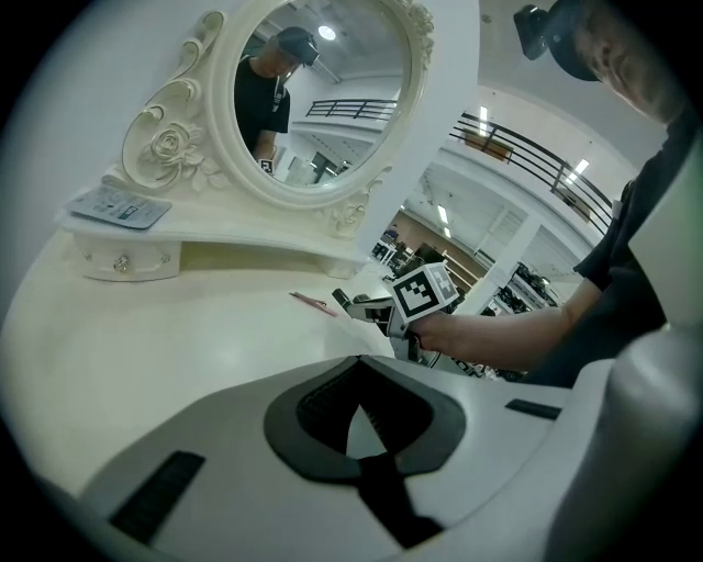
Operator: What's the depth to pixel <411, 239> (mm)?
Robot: 4607 mm
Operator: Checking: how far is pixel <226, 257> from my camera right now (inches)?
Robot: 12.3 in
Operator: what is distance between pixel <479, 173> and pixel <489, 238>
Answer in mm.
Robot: 2251 mm
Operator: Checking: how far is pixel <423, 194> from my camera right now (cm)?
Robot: 398.9 cm
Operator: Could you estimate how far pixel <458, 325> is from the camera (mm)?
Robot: 220 mm
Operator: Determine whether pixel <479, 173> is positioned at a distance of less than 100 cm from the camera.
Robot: nope
